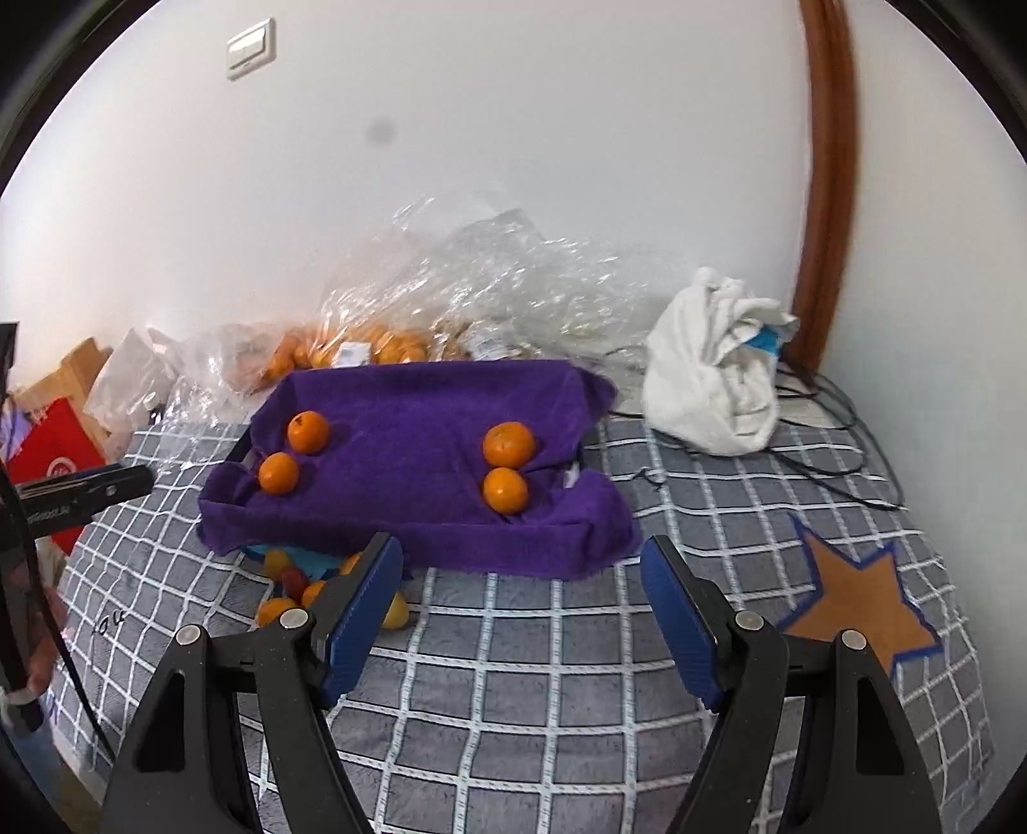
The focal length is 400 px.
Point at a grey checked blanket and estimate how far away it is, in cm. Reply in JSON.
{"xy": [529, 705], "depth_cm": 18.3}
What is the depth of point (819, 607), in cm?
19.8
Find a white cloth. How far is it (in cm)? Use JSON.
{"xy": [707, 392], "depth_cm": 29.8}
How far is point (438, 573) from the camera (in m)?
0.257
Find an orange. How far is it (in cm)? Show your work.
Position in the image: (508, 444)
Endpoints: (483, 445), (535, 445)
Size in the image = 535 - 483 = 52 px
Real size ≈ 4.2 cm
Depth = focal length · real size / size in the image = 400 · 4.2 / 52 = 32.3 cm
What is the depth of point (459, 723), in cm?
17.5
